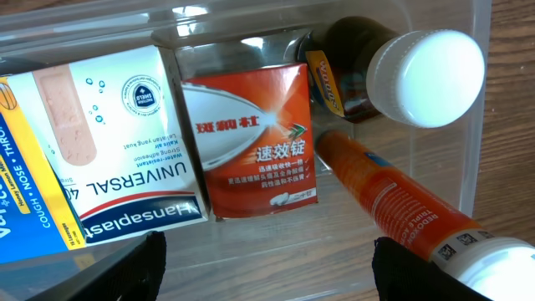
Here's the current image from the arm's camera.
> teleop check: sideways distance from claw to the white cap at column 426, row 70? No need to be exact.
2 inches right
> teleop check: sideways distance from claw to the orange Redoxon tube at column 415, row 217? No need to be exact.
2 inches right
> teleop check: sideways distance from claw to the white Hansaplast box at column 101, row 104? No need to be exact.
4 inches left
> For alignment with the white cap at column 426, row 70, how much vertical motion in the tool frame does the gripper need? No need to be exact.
2 inches up
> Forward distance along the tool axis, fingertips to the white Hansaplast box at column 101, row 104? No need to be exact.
3 inches
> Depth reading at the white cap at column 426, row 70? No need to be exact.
3 inches
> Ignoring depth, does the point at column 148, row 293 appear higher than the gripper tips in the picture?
no
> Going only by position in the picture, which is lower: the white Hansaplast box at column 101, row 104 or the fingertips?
the fingertips
